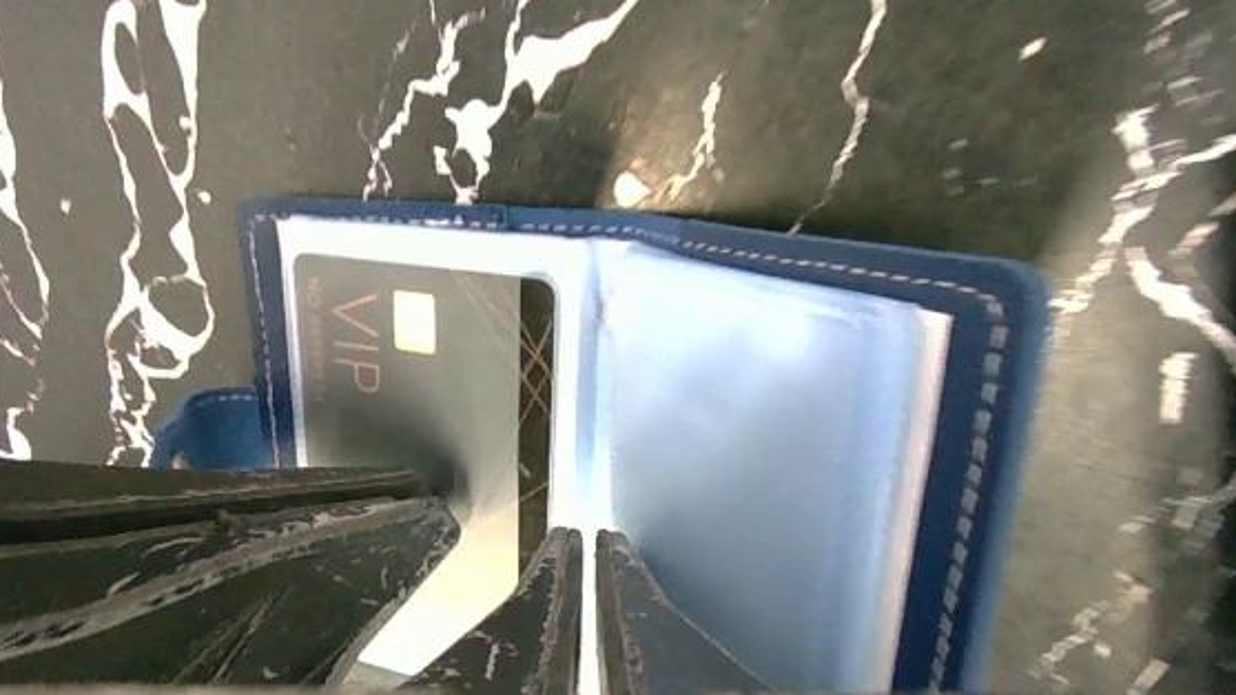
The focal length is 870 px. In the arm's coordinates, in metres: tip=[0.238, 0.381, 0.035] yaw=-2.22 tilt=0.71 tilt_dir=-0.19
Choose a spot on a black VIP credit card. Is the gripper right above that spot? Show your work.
Black VIP credit card: at (421, 368)
Where the gripper would land: (590, 557)
Offset right in the picture ≈ -0.037 m
Offset up in the picture ≈ 0.030 m
Picture right, in the arm's axes = (cos(yaw), sin(yaw)) = (cos(-2.22), sin(-2.22)) = (-0.605, -0.797)
Picture up, in the arm's axes = (-sin(yaw), cos(yaw)) = (0.797, -0.605)
Move = offset right × picture right + offset up × picture up = -0.037 × (-0.605, -0.797) + 0.030 × (0.797, -0.605) = (0.046, 0.011) m
New position = tip + move = (0.238, 0.381) + (0.046, 0.011) = (0.284, 0.392) m
Distance to move = √(0.046² + 0.011²) = 0.047 m
Lined up (within 0.02 m)? 0.047 ≥ 0.02, so no
